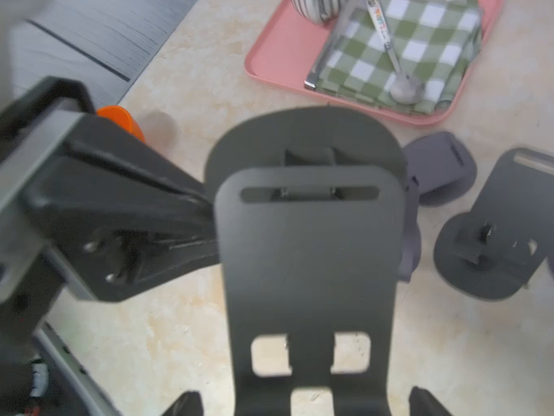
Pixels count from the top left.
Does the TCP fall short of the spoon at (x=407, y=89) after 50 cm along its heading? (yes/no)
No.
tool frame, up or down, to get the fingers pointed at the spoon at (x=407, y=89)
up
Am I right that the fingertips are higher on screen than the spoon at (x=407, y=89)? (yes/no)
No.
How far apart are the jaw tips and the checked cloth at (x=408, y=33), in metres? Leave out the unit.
0.401
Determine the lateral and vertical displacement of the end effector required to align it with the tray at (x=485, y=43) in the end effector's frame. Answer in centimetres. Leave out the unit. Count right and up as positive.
20.9, 13.7
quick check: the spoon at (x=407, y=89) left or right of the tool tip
right
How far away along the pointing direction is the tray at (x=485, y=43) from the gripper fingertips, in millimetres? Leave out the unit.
329
